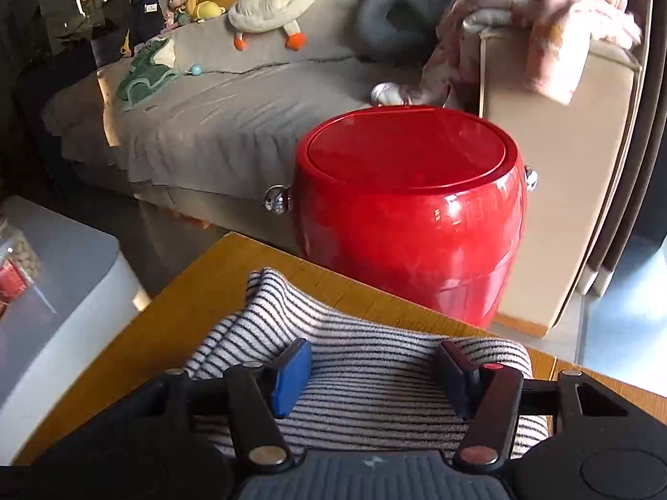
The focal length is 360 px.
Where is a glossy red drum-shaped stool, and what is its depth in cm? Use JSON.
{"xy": [408, 210], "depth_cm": 27.3}
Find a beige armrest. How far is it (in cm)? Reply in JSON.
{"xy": [552, 157], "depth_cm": 47.0}
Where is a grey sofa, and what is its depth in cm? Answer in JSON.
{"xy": [200, 123], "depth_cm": 81.9}
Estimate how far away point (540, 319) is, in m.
0.698
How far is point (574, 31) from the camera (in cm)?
32.5
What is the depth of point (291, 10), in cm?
102.4
